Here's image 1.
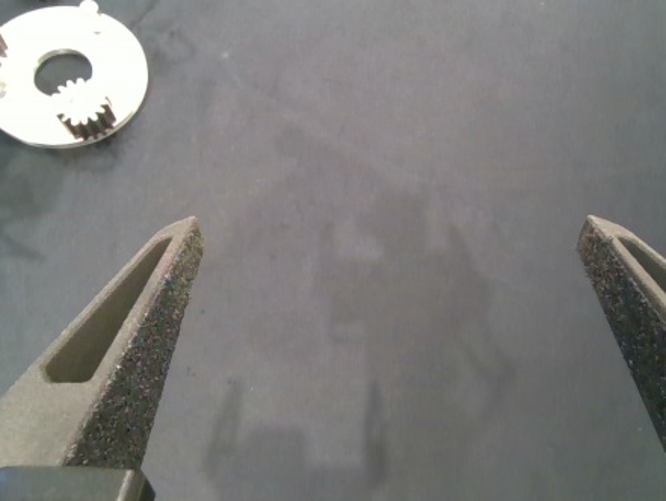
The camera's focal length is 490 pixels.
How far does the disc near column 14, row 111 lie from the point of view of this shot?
~41.2 cm
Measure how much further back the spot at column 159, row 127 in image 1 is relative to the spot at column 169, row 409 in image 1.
~6.5 cm
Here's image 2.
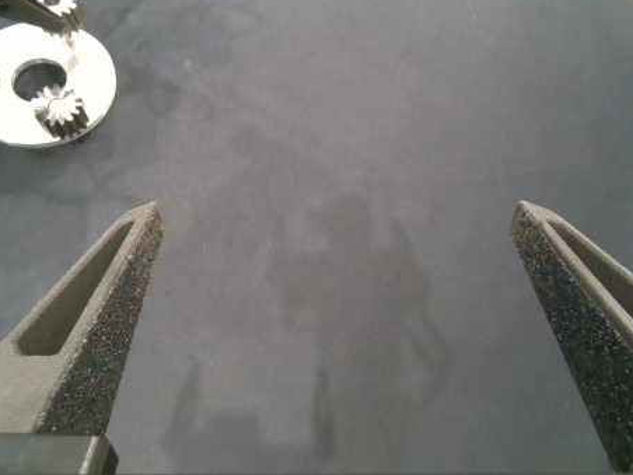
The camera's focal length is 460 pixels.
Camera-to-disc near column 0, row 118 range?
~40.0 cm
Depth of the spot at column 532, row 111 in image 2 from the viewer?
~52.1 cm
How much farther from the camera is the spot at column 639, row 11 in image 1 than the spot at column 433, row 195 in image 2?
7.5 cm
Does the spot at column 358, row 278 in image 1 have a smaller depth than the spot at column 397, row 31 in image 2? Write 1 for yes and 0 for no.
1
